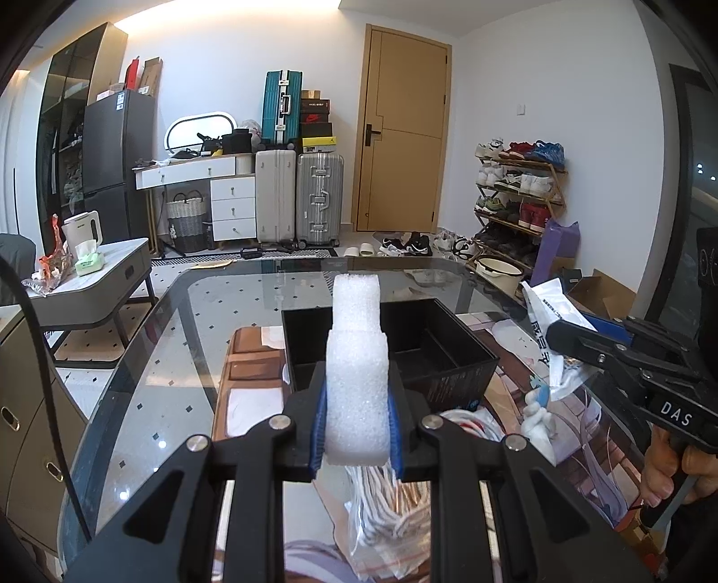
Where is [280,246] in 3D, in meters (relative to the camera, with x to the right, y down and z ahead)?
(-0.592, -0.402, 2.040)

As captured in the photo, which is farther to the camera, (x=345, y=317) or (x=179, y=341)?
(x=179, y=341)

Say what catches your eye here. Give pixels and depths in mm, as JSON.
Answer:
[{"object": "bin", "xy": [449, 359], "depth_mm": 280}, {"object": "foam", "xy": [357, 368], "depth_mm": 101}, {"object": "table", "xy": [148, 359], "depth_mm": 273}]

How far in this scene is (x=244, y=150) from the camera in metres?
1.690

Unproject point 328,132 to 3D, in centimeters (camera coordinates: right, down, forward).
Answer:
(-22.4, -126.6, 182.1)

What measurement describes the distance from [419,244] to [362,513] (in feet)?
6.733

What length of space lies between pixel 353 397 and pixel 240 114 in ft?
8.239

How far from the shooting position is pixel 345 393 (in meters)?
0.096

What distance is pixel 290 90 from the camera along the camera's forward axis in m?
1.524

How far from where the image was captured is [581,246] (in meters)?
1.226

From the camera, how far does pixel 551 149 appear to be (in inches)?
44.73

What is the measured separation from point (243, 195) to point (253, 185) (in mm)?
105

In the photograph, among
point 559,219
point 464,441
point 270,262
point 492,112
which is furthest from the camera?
point 492,112

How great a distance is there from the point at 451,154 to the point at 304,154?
149.3 centimetres

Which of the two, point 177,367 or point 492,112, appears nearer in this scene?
point 177,367

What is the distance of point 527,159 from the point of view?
1.285 metres

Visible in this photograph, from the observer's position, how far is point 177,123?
5.273 ft

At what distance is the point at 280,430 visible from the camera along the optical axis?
7.3cm
